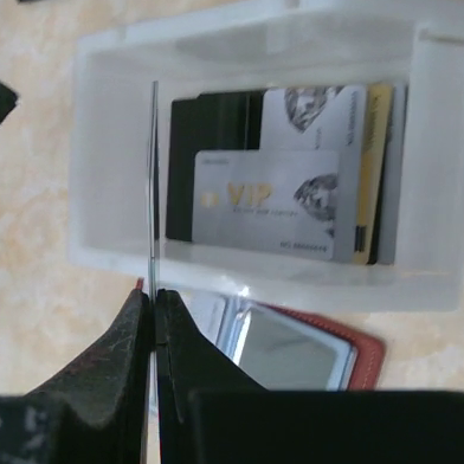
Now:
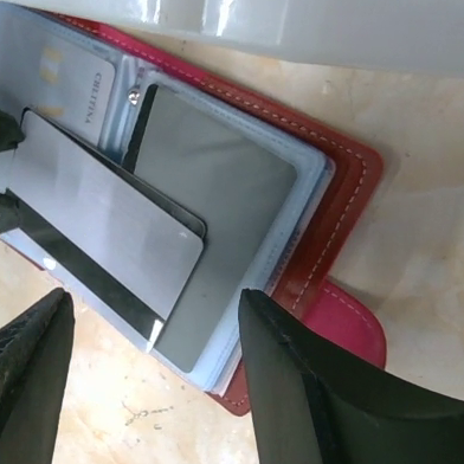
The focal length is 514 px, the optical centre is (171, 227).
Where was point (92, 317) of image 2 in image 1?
hidden
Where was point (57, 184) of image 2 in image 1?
hidden
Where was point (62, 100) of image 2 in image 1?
[195, 319]
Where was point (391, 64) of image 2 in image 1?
[348, 311]
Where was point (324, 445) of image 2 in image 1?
on the gripper
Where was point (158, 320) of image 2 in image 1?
hidden
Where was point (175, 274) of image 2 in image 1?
hidden
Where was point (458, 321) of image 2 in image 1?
hidden
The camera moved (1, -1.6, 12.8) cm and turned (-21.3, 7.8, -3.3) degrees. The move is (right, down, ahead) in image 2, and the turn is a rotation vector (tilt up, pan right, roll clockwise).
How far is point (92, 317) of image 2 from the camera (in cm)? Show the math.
Match in image 1: hidden, so can't triangulate
Depth ≈ 21.7 cm
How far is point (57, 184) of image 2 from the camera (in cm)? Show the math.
Match in image 1: hidden, so can't triangulate
Depth ≈ 19.0 cm
